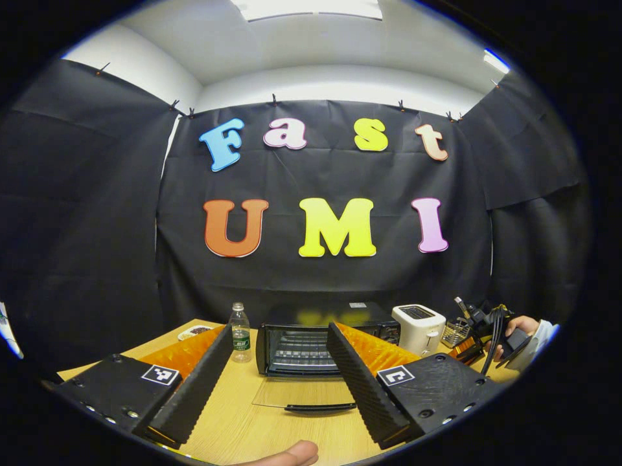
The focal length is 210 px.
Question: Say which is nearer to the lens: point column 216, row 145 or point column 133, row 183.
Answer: point column 133, row 183

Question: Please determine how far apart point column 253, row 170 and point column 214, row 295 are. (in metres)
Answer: 0.727

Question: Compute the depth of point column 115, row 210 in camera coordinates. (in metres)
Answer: 0.593

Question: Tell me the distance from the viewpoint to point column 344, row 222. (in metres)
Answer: 0.963

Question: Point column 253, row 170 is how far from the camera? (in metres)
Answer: 0.975

